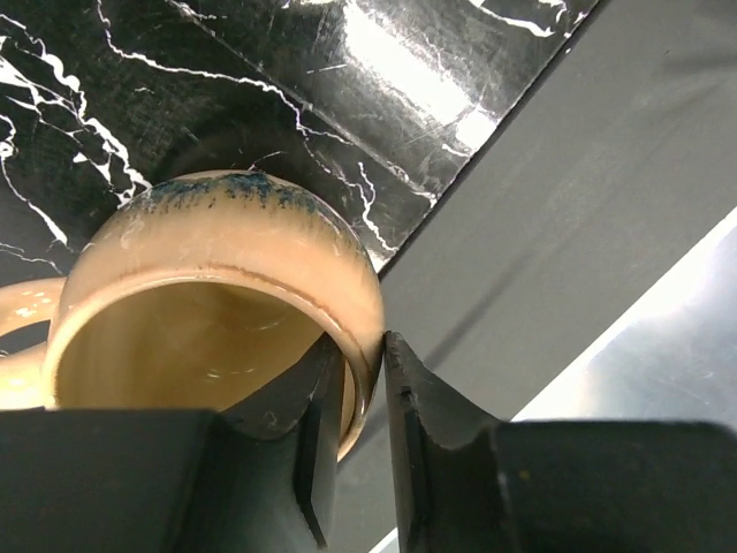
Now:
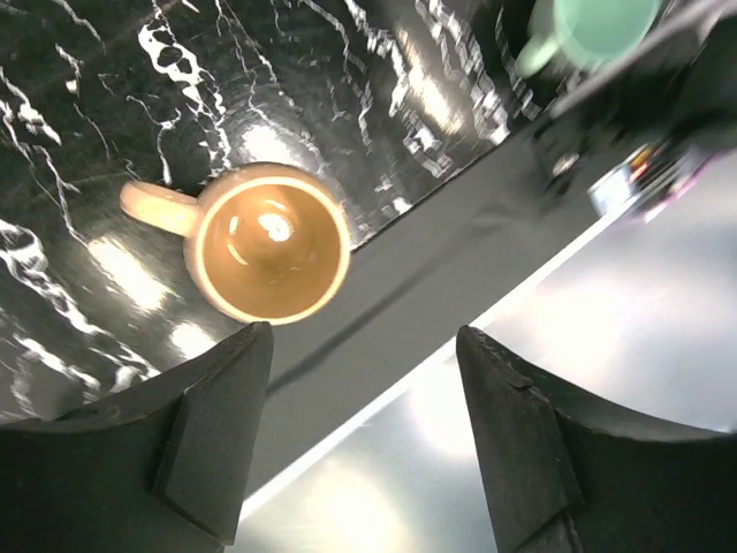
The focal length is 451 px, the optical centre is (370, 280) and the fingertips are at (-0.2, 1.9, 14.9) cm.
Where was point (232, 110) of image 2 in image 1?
[89, 75]
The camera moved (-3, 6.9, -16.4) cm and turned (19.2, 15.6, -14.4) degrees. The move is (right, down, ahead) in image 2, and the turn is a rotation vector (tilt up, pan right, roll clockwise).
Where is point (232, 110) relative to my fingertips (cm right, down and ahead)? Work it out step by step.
In image 1: (89, 75)
Lens distortion: small
With the camera's turn undone = (89, 75) rotated by (-19.2, -15.6, 14.4) degrees = (-14, 132)
Shift in x = -14 - 232 = -246 px
Pixels from centre = -14 - 370 = -384 px
Depth = (focal length · move right - pixels from centre · move ahead) / shift = (451 · (-3) - (-384) · (-16.4)) / (-246) = (-1353 - 6297.6) / (-246) = -7650.6 / (-246) = 31.1 cm
Right of the camera ≈ -9.6 cm
Down from the camera ≈ -11.9 cm
From the fingertips = (right, down, depth) - fingertips = (-9.6, -11.9, 31.1) - (-0.2, 1.9, 14.9) = (-9.4, -13.8, 16.2) cm
Would closing now pinch that exact spot? no
